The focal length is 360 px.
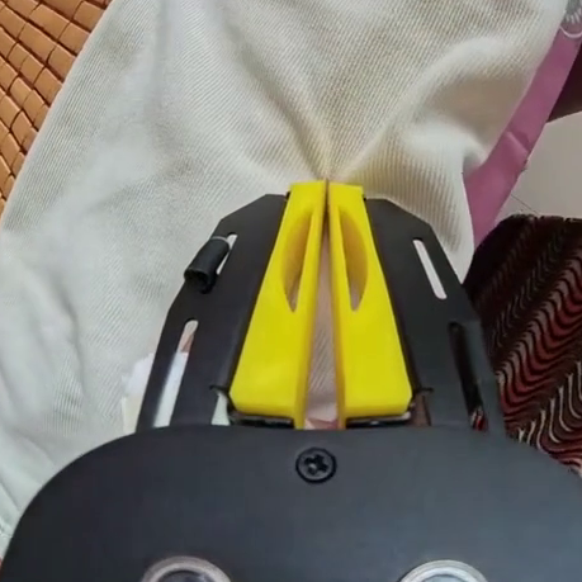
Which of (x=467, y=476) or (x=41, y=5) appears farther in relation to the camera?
(x=41, y=5)

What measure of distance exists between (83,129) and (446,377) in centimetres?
22.7

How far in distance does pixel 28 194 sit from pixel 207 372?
0.209 meters

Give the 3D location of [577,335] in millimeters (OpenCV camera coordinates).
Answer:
(242, 56, 251)

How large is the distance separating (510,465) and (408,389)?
0.024 m

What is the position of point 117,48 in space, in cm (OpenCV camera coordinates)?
(-11.2, -13.7, 16.9)

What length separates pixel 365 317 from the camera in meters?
0.080

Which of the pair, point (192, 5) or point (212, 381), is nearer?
point (212, 381)

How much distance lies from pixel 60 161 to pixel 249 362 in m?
0.199

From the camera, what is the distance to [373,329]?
78 millimetres

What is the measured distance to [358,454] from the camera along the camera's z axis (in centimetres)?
5.6

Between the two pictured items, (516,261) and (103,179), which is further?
(516,261)

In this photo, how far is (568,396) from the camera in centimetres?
23.6

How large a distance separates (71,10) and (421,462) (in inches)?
14.44

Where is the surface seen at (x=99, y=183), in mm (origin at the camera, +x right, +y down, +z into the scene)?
(-114, -56, 187)

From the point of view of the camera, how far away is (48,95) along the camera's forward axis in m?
0.220

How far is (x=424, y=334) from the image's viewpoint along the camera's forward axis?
0.076m

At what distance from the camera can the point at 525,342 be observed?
0.326 m

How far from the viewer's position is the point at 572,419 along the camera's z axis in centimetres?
22.2

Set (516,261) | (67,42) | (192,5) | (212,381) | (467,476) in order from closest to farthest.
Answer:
(467,476), (212,381), (192,5), (67,42), (516,261)

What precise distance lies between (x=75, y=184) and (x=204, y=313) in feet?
0.556

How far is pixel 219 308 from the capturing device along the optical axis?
83 mm

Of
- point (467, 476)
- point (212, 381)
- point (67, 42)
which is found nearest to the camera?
point (467, 476)
